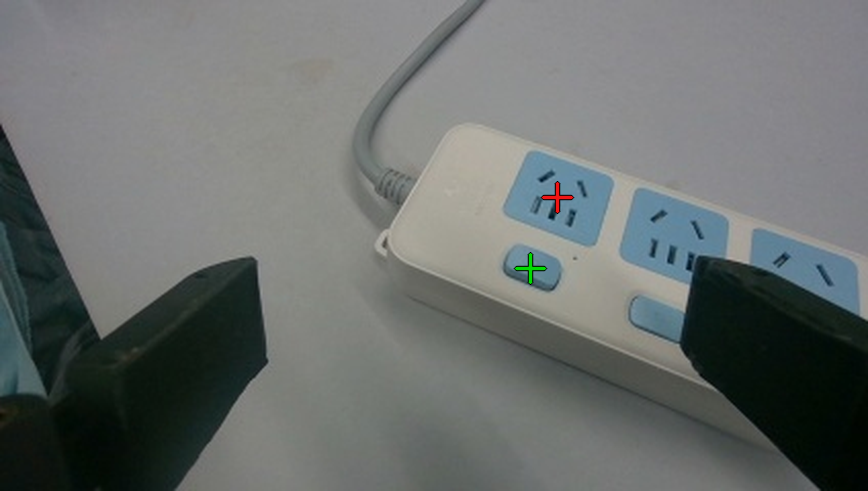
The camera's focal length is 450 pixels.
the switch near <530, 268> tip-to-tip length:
2 centimeters.
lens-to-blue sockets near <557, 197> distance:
16 centimeters.
